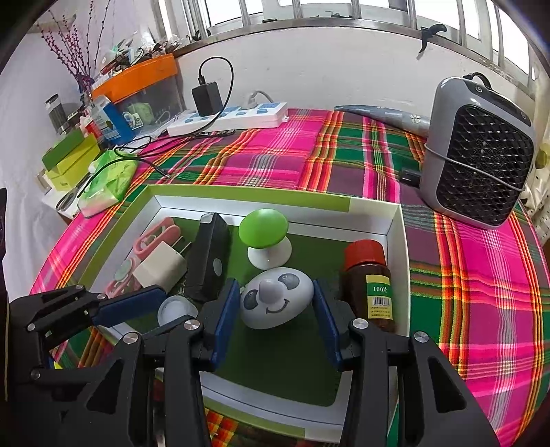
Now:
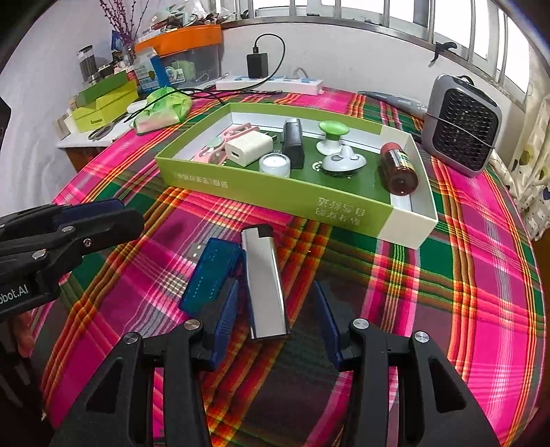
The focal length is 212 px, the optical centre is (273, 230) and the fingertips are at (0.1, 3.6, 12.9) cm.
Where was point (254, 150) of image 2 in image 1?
[158, 282]
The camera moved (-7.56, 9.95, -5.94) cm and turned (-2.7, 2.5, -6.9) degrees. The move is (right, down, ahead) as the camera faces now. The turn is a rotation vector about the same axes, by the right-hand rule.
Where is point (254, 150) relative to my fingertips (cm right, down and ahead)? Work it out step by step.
Match in image 1: (158, 282)
Lens distortion: too large to triangulate
Estimated depth: about 19.3 cm
Right of the camera: about -1.8 cm
Down from the camera: about -7.8 cm
From the fingertips = (right, down, depth) - fingertips = (-1.8, -7.8, 19.3) - (0.1, 3.6, 12.9) = (-1.9, -11.4, 6.4) cm
If I closed now, would that point be between the fingertips? no
